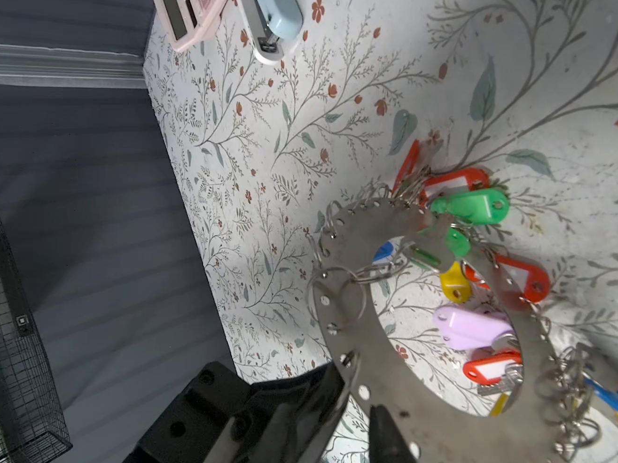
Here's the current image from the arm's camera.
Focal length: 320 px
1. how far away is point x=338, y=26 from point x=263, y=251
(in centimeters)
Estimated: 28.0 cm.
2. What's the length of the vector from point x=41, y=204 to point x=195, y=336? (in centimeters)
Estimated: 36.6 cm.
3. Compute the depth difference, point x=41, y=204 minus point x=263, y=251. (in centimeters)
The gap is 16.6 cm.
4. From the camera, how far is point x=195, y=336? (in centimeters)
Roughly 71.3 cm.
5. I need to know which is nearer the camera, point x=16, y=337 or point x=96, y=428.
Point x=16, y=337 is the nearer one.
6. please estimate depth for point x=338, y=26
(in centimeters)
Estimated at 25.5 cm.
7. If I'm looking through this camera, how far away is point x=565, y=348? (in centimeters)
Close to 17.2 cm.
